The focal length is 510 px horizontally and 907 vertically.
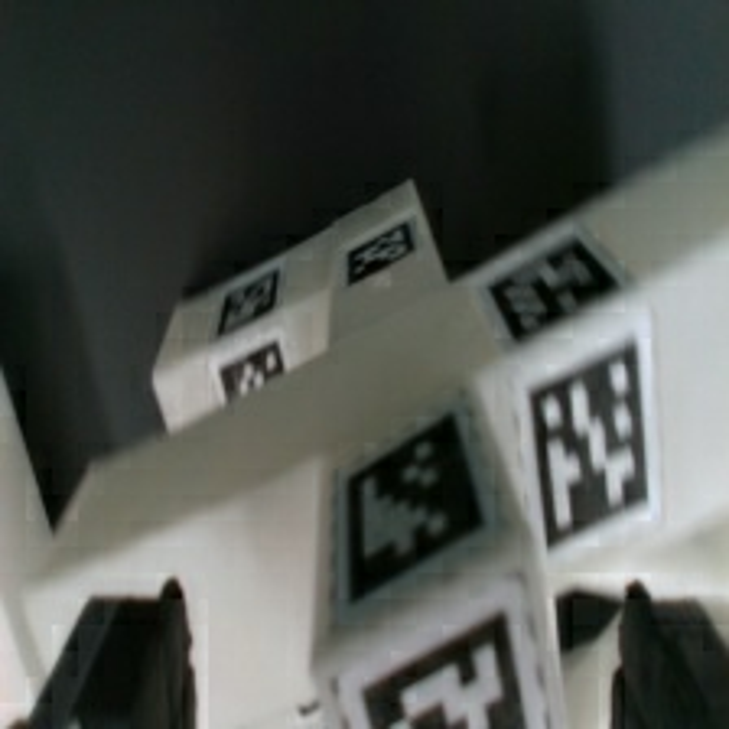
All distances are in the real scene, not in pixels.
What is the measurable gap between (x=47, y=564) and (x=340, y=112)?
0.117 metres

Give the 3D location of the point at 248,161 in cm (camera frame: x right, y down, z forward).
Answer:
(-4.3, -3.9, 18.2)

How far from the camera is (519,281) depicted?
108mm

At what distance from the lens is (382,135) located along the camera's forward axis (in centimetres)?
18.1

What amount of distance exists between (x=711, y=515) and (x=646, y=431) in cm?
1.9

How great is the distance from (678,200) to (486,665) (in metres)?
0.072

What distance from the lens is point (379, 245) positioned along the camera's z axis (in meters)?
0.157

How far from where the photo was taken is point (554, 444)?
95 millimetres

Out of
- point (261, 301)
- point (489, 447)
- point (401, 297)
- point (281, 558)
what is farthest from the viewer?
point (261, 301)

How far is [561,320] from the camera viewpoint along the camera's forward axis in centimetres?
9.5

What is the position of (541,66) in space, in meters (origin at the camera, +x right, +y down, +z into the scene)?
(0.059, -0.057, 0.178)

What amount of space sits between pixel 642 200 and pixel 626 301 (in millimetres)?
25

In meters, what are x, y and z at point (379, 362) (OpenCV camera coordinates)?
(0.002, 0.000, 0.107)

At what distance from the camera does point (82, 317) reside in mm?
192

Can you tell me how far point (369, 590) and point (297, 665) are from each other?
40 mm

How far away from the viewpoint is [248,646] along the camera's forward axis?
0.104m

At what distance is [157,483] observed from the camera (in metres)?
0.109

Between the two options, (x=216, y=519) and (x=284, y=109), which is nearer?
(x=216, y=519)

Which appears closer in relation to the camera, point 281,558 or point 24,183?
point 281,558

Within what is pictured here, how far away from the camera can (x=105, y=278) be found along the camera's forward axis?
0.622ft

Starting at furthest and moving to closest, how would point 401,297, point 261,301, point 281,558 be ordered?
point 261,301
point 401,297
point 281,558

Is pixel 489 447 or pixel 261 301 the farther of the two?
pixel 261 301

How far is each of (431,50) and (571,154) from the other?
0.055m
